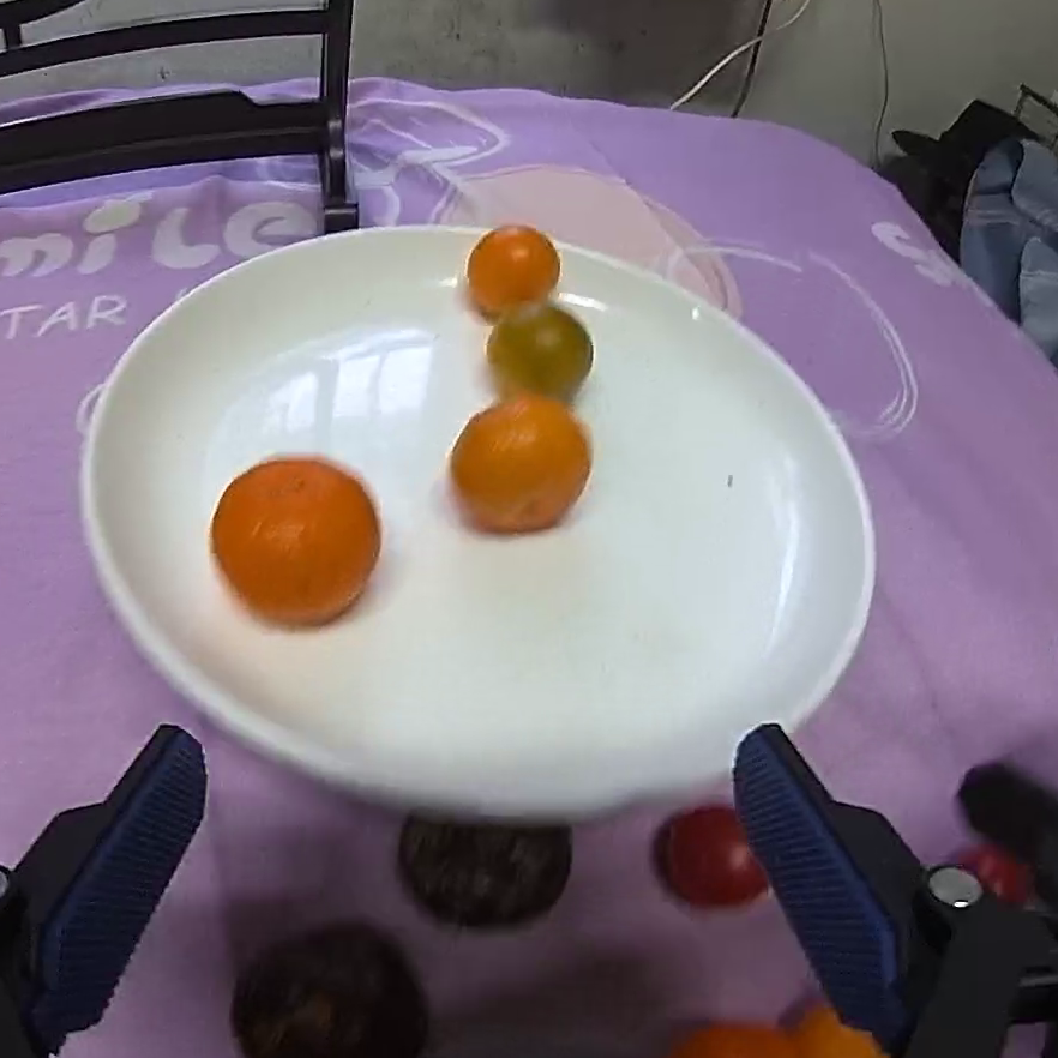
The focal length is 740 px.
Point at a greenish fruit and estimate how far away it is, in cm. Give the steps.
Pixel: (539, 352)
Edges: (488, 344), (592, 357)
Size in pixels = √((592 − 488)² + (357 − 344)²) = 105 px
True size ≈ 3.8 cm
Depth = focal length × true size / size in pixels = 740 × 3.8 / 105 = 26.8 cm
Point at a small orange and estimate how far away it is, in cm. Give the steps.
Pixel: (512, 270)
Edges: (465, 286), (557, 250)
Size in pixels = √((557 − 465)² + (286 − 250)²) = 99 px
True size ≈ 4.1 cm
Depth = focal length × true size / size in pixels = 740 × 4.1 / 99 = 30.6 cm
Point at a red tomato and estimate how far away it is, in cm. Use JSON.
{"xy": [708, 855], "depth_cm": 16.6}
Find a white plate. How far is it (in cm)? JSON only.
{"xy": [717, 615], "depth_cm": 22.6}
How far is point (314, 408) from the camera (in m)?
0.26
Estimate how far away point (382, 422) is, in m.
0.26
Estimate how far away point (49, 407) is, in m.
0.25
